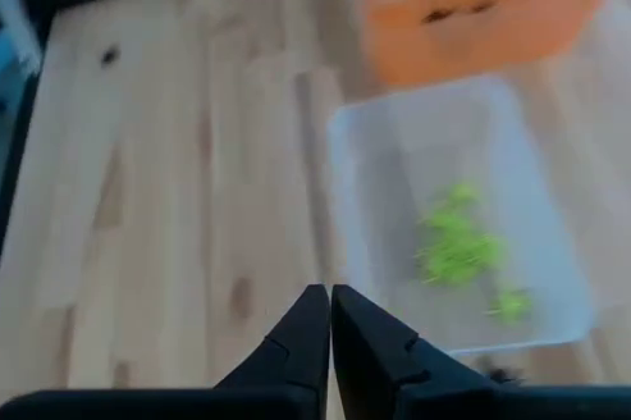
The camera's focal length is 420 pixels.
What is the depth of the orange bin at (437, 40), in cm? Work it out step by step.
True size ≈ 17.5 cm
Opposite edges: (366, 43), (570, 43)
Size in the image = 570 - 366 = 204 px
Distance from the camera = focal length × true size / size in the image = 420 × 17.5 / 204 = 36.0 cm
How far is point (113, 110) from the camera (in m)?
0.463
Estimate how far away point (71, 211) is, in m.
0.417
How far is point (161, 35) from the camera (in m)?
0.496
